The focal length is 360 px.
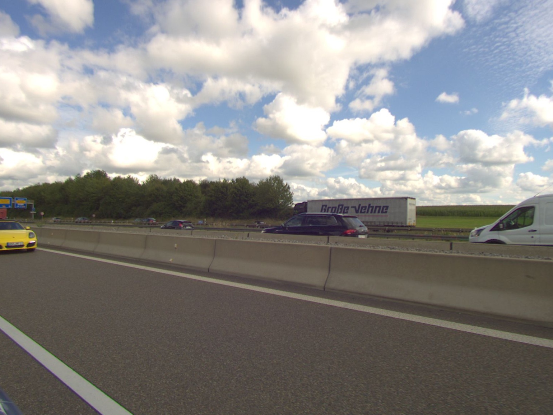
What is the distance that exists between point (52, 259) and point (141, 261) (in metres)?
3.32

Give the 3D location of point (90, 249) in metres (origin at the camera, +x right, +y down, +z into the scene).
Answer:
(-7.23, 1.58, 13.83)

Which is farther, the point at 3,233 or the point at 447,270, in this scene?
the point at 3,233

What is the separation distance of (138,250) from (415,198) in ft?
110

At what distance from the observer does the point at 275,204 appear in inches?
2480

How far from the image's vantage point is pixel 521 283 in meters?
4.94

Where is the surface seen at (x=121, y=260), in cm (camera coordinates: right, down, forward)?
(-503, 167, 1161)

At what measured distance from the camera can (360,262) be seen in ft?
21.3

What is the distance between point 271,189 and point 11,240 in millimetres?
47352

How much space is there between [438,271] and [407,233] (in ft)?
18.0

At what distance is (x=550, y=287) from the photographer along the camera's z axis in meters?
4.73

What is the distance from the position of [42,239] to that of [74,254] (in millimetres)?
5948

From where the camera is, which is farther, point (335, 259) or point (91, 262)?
point (91, 262)

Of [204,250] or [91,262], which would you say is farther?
[91,262]

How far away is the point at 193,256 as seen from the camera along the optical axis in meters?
9.70

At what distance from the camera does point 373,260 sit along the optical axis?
6.38 meters

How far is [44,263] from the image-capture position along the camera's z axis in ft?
36.4

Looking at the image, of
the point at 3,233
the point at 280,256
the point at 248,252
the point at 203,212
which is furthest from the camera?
the point at 203,212

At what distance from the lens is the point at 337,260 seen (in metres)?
6.83

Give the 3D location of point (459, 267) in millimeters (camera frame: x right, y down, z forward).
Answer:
(2763, 883, 5446)

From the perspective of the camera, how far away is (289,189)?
66.0 m

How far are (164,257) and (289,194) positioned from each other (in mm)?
54394

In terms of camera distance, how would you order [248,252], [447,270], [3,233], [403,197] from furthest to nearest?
[403,197] → [3,233] → [248,252] → [447,270]
